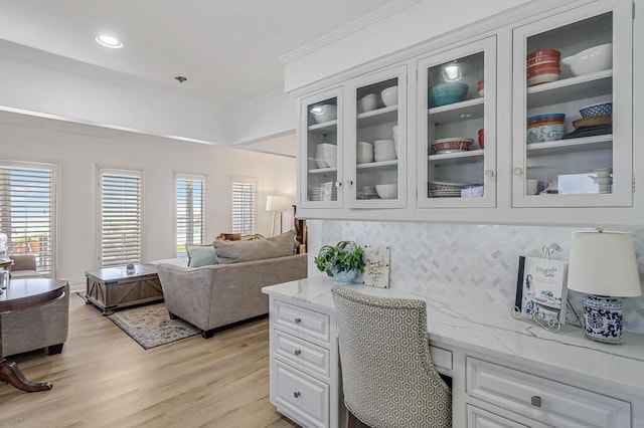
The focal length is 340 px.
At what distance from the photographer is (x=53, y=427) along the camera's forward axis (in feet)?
6.94

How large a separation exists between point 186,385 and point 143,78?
2876 millimetres

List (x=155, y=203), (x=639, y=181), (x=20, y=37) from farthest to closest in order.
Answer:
1. (x=155, y=203)
2. (x=20, y=37)
3. (x=639, y=181)

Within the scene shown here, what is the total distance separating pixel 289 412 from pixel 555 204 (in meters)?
1.84

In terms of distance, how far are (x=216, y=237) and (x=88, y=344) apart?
3.38m

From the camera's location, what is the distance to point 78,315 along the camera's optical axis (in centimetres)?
430

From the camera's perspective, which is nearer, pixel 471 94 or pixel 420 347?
pixel 420 347

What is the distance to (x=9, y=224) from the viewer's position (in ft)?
16.1

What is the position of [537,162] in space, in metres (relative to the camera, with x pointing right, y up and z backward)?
(0.92, 0.22, -1.46)

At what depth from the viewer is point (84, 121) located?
10.9 ft

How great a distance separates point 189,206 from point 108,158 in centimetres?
160

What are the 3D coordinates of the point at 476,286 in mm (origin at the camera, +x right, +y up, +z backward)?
(835, -394, -1857)

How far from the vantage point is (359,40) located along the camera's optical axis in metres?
2.14

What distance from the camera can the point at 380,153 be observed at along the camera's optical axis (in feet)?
6.58

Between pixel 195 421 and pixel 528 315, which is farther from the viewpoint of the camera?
pixel 195 421

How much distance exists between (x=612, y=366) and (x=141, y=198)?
652 cm

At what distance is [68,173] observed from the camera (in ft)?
17.5

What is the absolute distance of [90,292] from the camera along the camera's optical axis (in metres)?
4.83

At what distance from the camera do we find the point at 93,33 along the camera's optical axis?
2506 mm

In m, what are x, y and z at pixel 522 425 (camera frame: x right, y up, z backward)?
(0.73, -0.77, -1.25)

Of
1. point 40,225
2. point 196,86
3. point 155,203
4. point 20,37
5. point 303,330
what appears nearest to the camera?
point 303,330

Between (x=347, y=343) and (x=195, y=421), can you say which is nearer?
(x=347, y=343)

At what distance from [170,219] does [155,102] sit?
10.4ft
